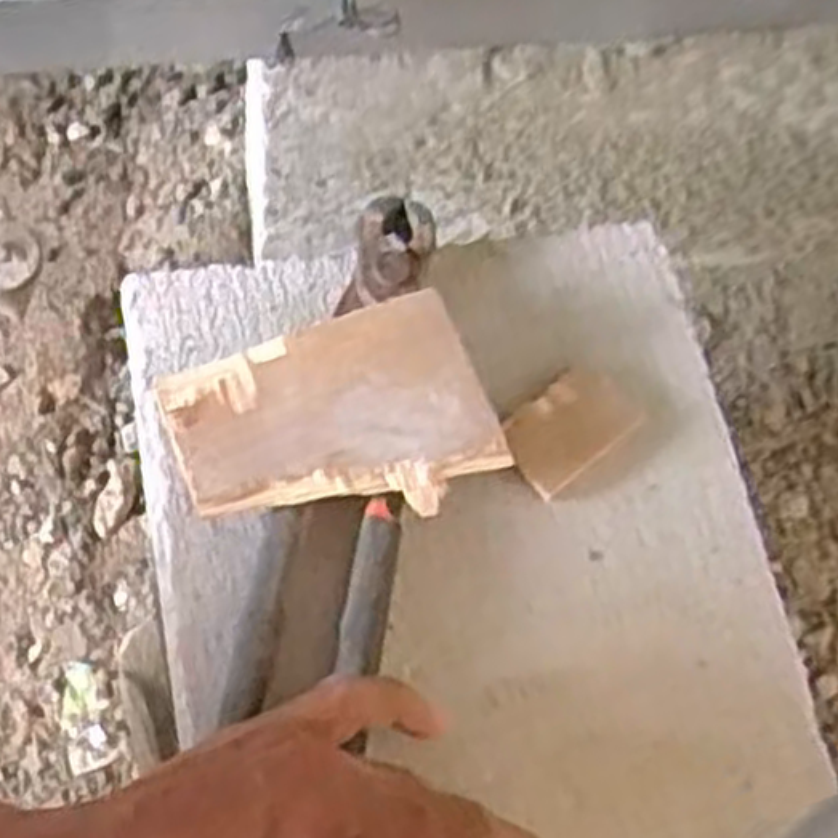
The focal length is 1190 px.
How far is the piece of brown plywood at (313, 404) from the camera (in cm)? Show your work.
Endpoints: (184, 484), (482, 383)
Physical span ≈ 10.0 cm
Span in pixels = √((482 − 184)² + (484 − 383)²) = 315 px
Distance = focal length × physical span / span in pixels = 1190 × 10.0 / 315 = 37.8 cm
